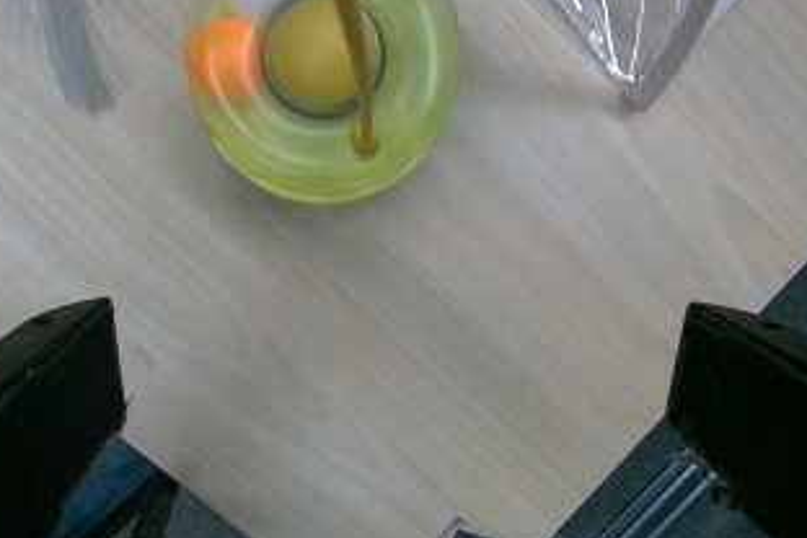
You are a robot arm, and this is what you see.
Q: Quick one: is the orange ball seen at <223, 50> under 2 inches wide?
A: yep
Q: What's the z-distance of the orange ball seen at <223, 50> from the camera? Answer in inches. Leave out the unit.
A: 6.6
